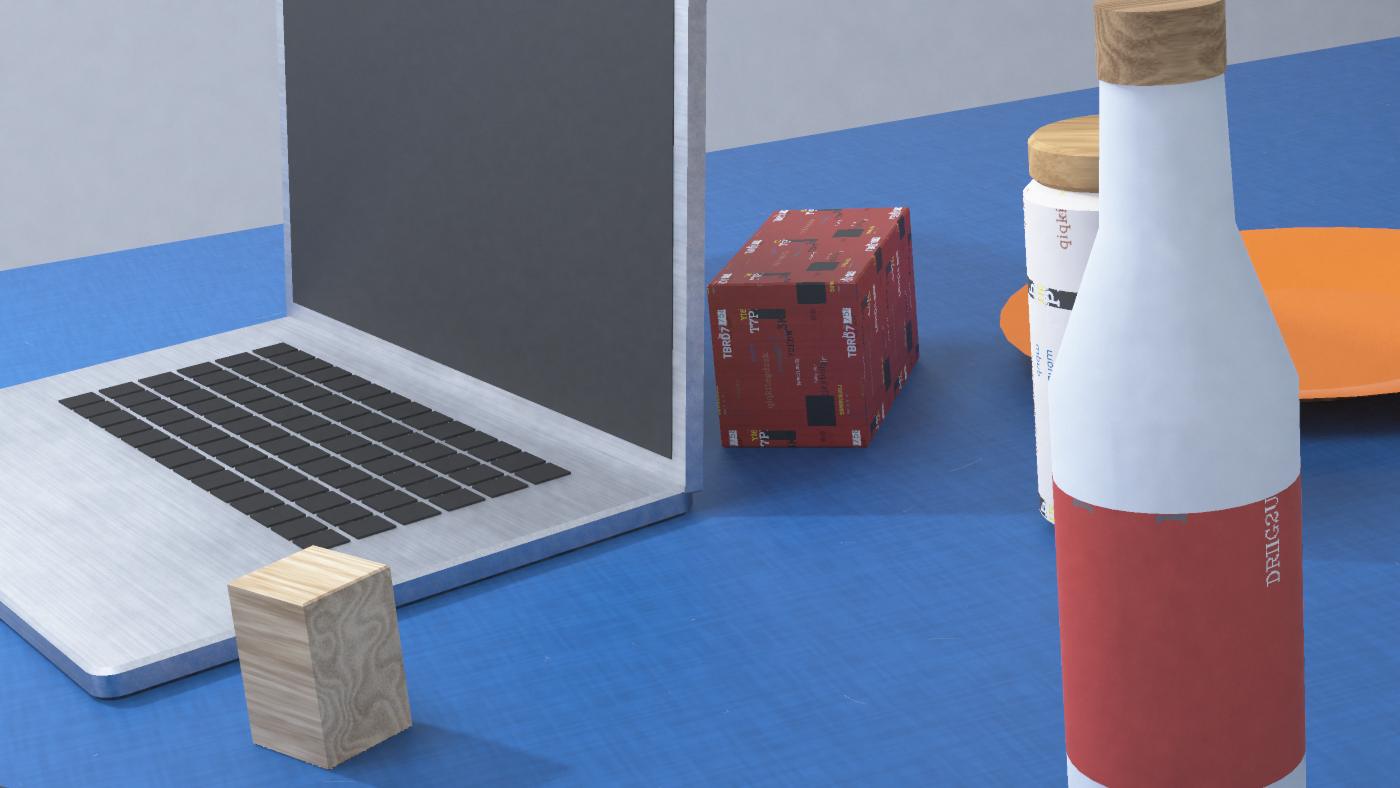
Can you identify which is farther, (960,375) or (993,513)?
(960,375)

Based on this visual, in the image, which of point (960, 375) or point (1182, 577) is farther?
point (960, 375)

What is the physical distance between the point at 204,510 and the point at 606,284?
17.8 centimetres

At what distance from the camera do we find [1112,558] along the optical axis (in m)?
0.590

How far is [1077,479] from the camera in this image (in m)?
0.592

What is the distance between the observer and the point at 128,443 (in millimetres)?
1039

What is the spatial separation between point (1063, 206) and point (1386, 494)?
170 millimetres

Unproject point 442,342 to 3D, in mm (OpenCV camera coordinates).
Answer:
(-112, -22, 1076)

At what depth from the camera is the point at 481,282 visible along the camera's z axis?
103.9cm

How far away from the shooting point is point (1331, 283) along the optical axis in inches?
44.23

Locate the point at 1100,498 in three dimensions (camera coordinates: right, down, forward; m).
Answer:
(0.095, 0.025, 0.587)

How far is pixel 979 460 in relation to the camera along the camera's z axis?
960mm

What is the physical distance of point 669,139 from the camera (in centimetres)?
90.5

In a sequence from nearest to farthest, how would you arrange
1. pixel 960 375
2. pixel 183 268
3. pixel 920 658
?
pixel 920 658
pixel 960 375
pixel 183 268

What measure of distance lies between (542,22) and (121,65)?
2746mm

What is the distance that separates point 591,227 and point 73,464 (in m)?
0.245

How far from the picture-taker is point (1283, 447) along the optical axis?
1.916 ft
